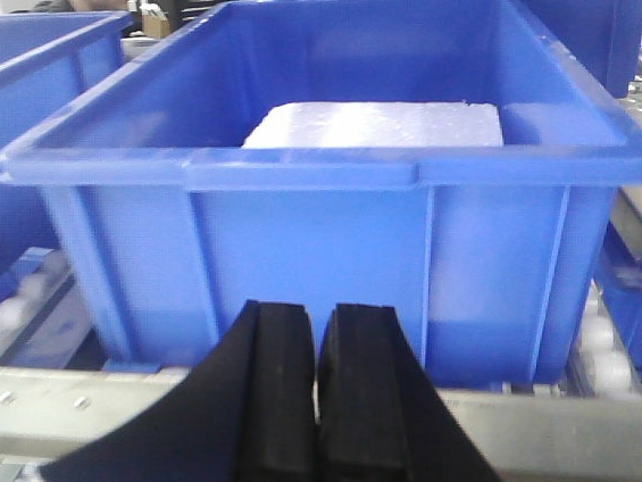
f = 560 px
(1) Figure out whether point (21, 27) or point (586, 138) is nearer the camera.
Solution: Point (586, 138)
(2) Figure out whether point (401, 166) or point (117, 316) is nearer the camera.
Solution: Point (401, 166)
(3) Figure out whether point (289, 258) or point (374, 161) is nearer the camera.
Solution: Point (374, 161)
(4) How far back from the lens is the blue crate at (326, 199)?
Solution: 31.0 cm
(5) Is it more than 65 cm from the camera to point (580, 273)?
Solution: No
